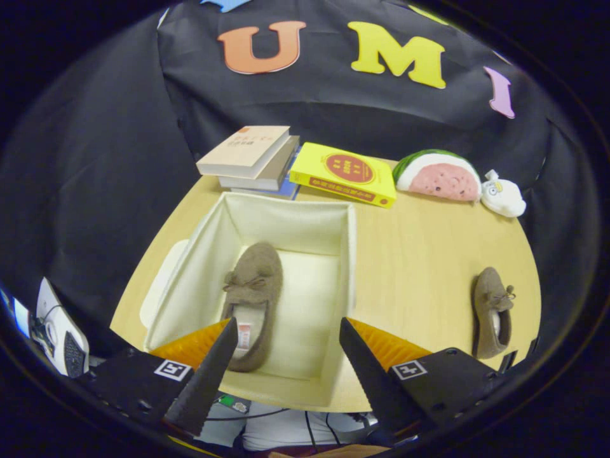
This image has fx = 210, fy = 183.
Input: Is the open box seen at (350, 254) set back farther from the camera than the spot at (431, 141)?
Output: Nope.
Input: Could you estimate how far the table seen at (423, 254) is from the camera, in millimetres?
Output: The distance from the camera to the table seen at (423, 254) is 392 millimetres.
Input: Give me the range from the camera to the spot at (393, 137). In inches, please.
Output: The spot at (393, 137) has a depth from the camera of 27 inches.
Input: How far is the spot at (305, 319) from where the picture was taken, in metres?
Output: The distance from the camera to the spot at (305, 319) is 0.29 metres.
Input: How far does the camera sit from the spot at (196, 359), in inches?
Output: The distance from the camera to the spot at (196, 359) is 3 inches.
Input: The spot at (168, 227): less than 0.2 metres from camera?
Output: Nope.
